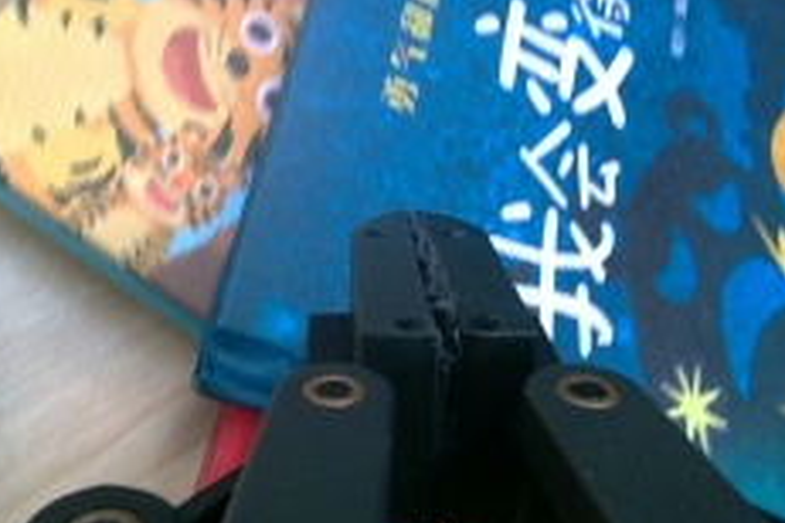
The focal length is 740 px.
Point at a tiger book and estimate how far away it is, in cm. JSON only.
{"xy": [134, 79], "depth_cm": 13.6}
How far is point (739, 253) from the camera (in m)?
0.173
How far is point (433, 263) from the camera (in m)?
0.094
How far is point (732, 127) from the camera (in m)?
0.186
